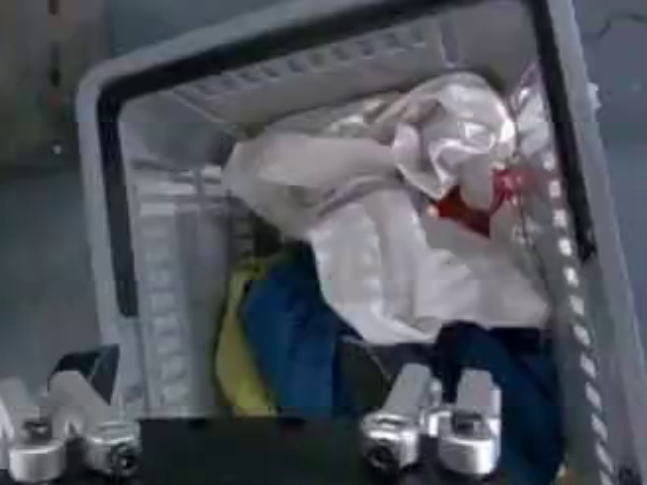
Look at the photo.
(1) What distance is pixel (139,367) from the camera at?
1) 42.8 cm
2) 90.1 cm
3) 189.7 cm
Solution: 1
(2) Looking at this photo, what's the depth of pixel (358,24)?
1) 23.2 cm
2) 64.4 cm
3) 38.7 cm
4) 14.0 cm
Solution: 3
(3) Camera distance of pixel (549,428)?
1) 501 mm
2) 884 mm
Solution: 1
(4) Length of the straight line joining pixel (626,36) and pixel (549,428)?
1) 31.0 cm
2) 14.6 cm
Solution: 1
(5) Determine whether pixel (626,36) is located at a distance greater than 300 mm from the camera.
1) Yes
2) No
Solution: 1
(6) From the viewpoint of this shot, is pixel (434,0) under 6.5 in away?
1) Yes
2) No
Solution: 2
